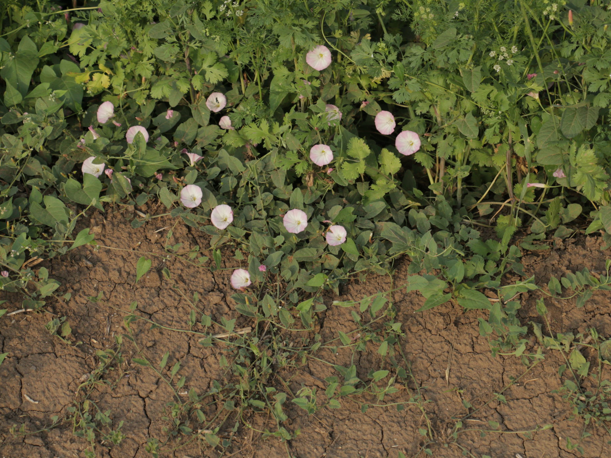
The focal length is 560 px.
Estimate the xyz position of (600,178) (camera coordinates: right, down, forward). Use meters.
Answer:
(1.15, -0.20, 2.19)

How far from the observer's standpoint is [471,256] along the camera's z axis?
2.47 meters

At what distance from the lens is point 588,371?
2.13 meters

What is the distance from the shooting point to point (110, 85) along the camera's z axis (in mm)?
2897

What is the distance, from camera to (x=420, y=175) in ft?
9.58

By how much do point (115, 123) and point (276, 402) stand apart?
157cm

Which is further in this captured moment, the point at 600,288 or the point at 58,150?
the point at 58,150

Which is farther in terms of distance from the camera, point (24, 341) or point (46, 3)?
point (46, 3)

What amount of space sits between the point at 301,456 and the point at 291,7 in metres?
1.81

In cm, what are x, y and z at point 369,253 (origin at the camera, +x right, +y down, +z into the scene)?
(27, 10, 237)

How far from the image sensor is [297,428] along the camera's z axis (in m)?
2.05

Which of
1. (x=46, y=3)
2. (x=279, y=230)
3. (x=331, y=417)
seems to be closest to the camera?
(x=331, y=417)

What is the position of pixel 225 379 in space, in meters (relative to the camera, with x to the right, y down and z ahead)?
(-0.31, 0.58, 2.13)

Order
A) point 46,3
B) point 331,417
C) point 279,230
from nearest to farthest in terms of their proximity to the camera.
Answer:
point 331,417
point 279,230
point 46,3

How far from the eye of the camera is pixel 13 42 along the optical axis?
2984 mm

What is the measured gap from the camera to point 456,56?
7.02 feet

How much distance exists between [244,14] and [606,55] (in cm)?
153

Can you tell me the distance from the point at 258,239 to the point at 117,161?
0.84 meters

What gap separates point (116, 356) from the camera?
7.11 ft

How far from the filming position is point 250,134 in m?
2.57

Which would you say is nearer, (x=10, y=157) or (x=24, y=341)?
(x=24, y=341)

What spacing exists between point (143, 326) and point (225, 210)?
1.95ft

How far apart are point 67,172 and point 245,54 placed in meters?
1.02
